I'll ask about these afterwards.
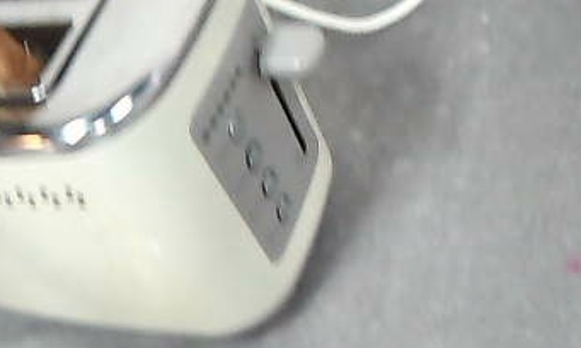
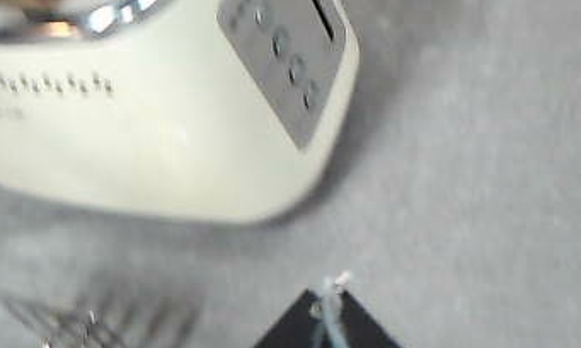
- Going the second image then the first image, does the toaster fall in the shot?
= yes
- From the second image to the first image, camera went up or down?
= up
